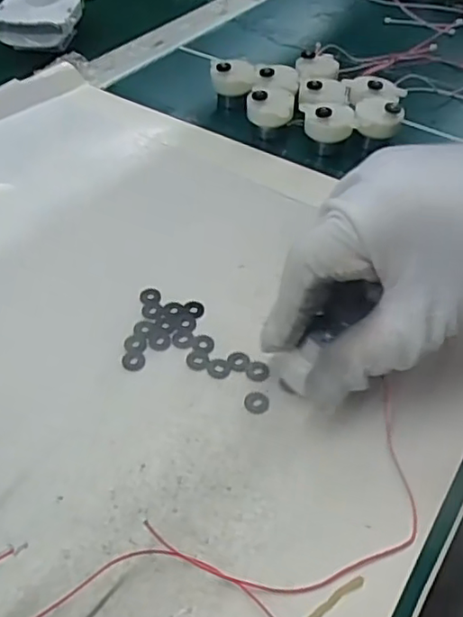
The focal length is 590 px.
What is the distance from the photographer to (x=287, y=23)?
0.55 metres

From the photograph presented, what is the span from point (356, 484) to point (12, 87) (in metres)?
0.36

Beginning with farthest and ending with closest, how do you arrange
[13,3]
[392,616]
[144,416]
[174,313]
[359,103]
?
1. [13,3]
2. [359,103]
3. [174,313]
4. [144,416]
5. [392,616]

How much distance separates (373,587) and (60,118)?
0.36m

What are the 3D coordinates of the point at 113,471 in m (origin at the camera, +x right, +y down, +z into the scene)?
(-0.048, 0.066, 0.242)

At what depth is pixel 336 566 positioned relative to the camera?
0.22 metres

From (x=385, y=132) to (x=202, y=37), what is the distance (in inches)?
8.41

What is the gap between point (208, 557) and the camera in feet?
0.72

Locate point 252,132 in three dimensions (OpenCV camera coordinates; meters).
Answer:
(0.015, -0.123, 0.416)

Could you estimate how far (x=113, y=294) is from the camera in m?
0.32

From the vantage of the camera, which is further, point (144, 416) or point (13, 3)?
point (13, 3)

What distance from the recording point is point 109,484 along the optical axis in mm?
238

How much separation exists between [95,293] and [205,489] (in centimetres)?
12.9

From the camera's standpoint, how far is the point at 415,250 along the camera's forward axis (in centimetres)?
22.3

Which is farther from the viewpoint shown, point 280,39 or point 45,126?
point 280,39

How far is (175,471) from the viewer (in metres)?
0.24

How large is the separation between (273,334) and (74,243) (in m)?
0.15

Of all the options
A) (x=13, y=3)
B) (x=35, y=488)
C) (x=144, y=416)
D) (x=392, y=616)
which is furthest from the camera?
(x=13, y=3)

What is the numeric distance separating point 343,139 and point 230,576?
28.2cm

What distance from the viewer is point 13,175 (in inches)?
14.76

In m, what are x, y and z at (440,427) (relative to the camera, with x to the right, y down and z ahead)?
(0.091, 0.052, 0.263)

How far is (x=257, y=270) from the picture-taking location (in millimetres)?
325

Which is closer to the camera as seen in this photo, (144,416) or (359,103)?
(144,416)
